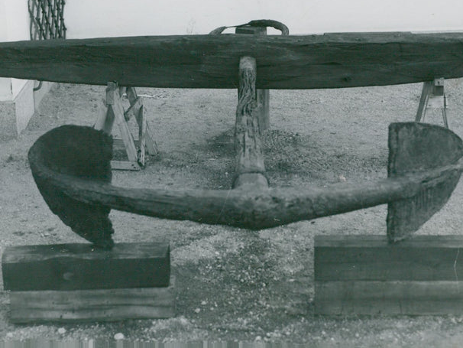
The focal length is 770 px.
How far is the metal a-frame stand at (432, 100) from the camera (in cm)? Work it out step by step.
Opposite edges: (443, 79), (443, 125)
Real span: about 31.0 cm
Span in the image = 125 - 79 = 46 px
Distance = focal length * real span / span in the image = 770 * 31.0 / 46 = 518.9 cm
